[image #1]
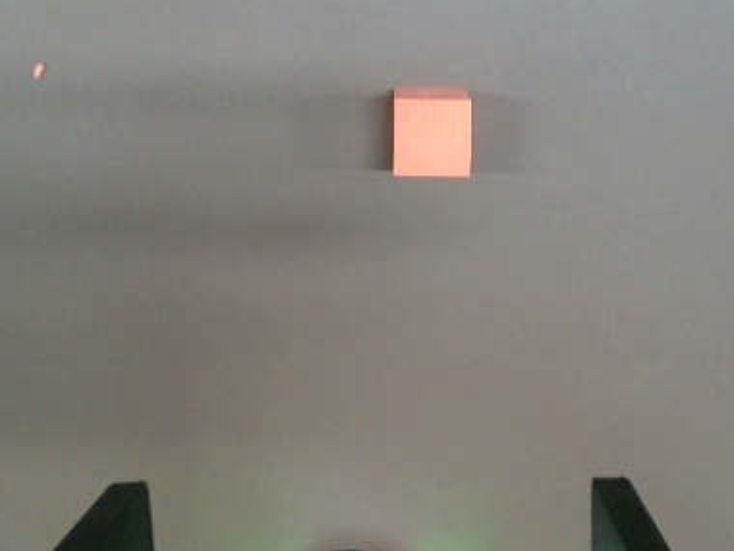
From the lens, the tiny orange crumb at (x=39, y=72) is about 25 in away.
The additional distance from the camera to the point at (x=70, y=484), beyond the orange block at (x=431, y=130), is 9 in.
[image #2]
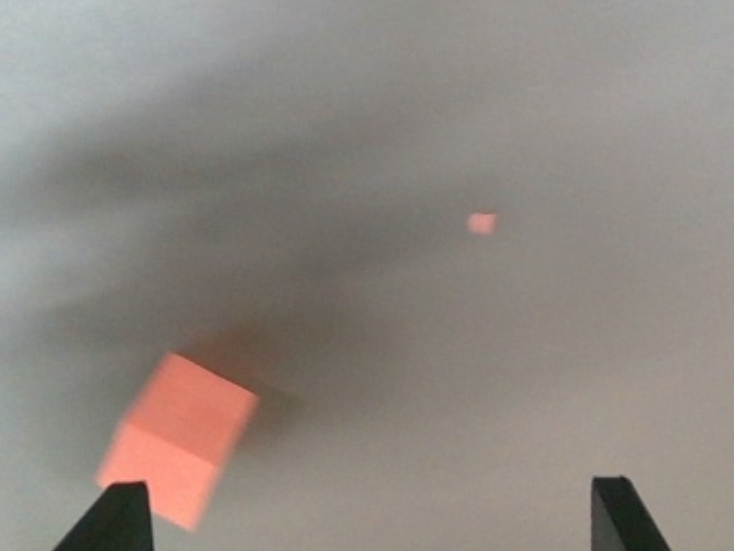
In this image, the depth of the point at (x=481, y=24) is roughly 13 in.
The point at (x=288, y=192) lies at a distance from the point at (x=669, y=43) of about 8 in.
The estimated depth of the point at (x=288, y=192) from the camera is 16 in.
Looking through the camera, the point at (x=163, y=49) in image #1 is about 24 in away.
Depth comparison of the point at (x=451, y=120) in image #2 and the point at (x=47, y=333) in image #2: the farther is the point at (x=47, y=333) in image #2.
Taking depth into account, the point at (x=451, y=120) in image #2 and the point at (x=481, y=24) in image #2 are 2 in apart.
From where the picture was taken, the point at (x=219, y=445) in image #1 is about 30 in away.
